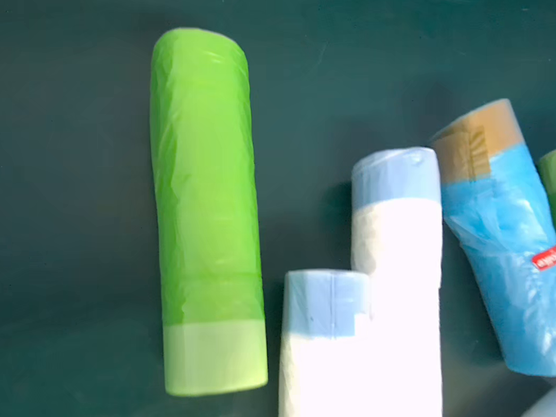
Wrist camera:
**Between the spot at [102, 257] and the spot at [289, 200], what's closest to the camera?
(A) the spot at [102, 257] (B) the spot at [289, 200]**
(A) the spot at [102, 257]

**What distance separates the spot at [550, 26] from the camera?
(A) 328 millimeters (B) 548 millimeters (C) 197 millimeters (D) 118 millimeters**
(A) 328 millimeters

**the spot at [111, 244] vs the spot at [422, 114], which is further away
(A) the spot at [111, 244] (B) the spot at [422, 114]**
(B) the spot at [422, 114]

**Say whether the spot at [512, 396] sits closer to the lens than the spot at [181, 88] does.
(A) No (B) Yes**
(A) No

